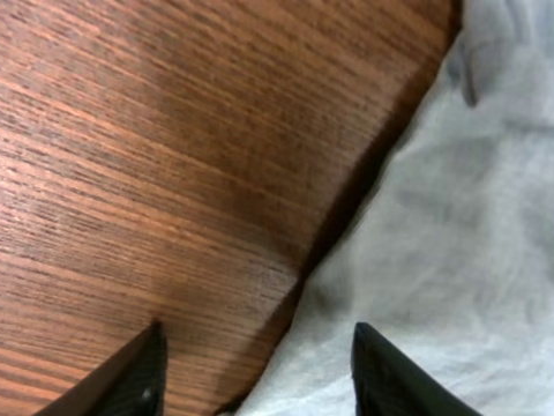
To line the hand up with the cloth near (478, 264), how far left or right, and how far up or down?
2.3 inches right, 0.6 inches up.
